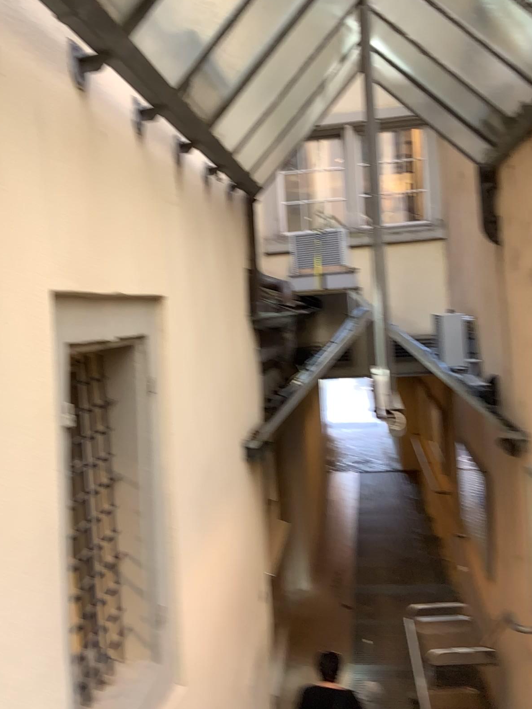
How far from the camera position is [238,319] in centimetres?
469

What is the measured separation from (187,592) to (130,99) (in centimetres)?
216

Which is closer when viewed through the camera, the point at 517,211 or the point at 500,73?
the point at 500,73

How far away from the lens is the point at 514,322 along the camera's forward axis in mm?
4490

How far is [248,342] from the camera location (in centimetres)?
498

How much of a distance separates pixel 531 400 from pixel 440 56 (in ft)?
6.48

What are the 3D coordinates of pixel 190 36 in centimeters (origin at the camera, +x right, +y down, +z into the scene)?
(-27, -115, 254)

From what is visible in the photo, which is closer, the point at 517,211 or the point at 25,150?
the point at 25,150

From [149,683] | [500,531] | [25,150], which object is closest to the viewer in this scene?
[25,150]

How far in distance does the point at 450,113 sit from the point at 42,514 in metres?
3.46

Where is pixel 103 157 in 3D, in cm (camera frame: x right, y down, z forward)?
(-56, -67, 243)

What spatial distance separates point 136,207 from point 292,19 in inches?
48.3

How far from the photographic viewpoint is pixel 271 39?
3199mm

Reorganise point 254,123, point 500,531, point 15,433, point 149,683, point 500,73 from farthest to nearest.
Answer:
point 500,531
point 254,123
point 500,73
point 149,683
point 15,433

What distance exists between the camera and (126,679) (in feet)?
9.31

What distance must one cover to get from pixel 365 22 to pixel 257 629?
391cm

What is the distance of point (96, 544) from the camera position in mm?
2848

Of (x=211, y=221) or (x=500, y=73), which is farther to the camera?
(x=211, y=221)

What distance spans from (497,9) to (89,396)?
7.28 feet

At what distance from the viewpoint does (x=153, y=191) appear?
2982 millimetres

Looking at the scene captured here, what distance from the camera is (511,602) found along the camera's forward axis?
4.67 m

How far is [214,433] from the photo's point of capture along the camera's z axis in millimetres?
3975

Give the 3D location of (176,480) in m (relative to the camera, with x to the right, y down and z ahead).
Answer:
(-0.40, 0.57, 3.24)
